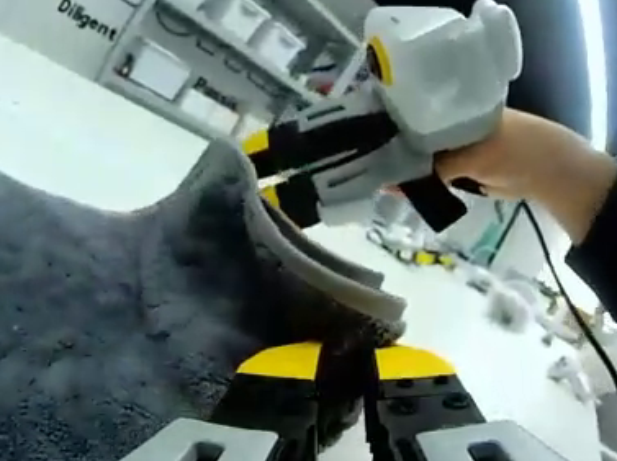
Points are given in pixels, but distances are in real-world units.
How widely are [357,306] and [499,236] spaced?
2027 millimetres

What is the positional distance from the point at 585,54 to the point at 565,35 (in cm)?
28.2

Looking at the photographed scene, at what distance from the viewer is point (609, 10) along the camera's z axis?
1.377 meters

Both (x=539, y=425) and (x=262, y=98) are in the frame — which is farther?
(x=262, y=98)

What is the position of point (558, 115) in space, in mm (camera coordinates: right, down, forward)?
(2878, -1258, 3067)

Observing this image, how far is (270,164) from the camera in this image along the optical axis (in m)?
0.226

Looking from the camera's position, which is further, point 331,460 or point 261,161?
point 261,161

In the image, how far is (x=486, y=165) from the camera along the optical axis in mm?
191

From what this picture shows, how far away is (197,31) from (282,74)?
0.809m

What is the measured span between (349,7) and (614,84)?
8.872 ft

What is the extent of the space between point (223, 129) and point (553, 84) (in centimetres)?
319.5

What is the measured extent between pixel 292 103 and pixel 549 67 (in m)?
2.528

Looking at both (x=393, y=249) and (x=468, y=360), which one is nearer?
(x=468, y=360)

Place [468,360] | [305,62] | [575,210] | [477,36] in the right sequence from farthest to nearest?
1. [305,62]
2. [468,360]
3. [575,210]
4. [477,36]

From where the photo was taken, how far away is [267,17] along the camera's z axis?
6.078 ft

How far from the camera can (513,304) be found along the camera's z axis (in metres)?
0.820

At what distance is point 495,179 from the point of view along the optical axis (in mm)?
201

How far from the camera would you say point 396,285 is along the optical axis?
0.620m

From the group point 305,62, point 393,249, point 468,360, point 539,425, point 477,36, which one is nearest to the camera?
point 477,36

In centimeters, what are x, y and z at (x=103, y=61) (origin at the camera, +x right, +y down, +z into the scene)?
(-150.3, -113.9, 194.8)

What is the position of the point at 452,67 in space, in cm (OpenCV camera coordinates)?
(6.5, -7.3, 13.5)

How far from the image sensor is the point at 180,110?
2048mm

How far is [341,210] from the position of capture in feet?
0.629
